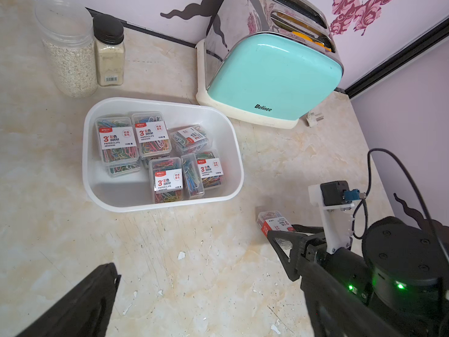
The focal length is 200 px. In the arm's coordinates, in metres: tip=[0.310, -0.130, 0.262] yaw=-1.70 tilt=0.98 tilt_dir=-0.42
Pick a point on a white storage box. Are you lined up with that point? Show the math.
White storage box: pixel (122, 193)
Spot straight below the gripper: (140, 270)
Error right in the picture ~ -0.040 m
Error up in the picture ~ 0.102 m
Picture right, in the arm's axes = (cos(yaw), sin(yaw)) = (cos(-1.70), sin(-1.70)) = (-0.129, -0.992)
Picture up, in the arm's axes = (-sin(yaw), cos(yaw)) = (0.992, -0.129)
Move = error right * picture right + error up * picture up = -0.040 * (-0.129, -0.992) + 0.102 * (0.992, -0.129) = (0.106, 0.027) m
Target = tip + move = (0.310, -0.130) + (0.106, 0.027) = (0.416, -0.103) m
Distance to move = sqrt(0.106**2 + 0.027**2) = 0.109 m
Lined up (within 0.02 m)? 0.109 >= 0.02, so no
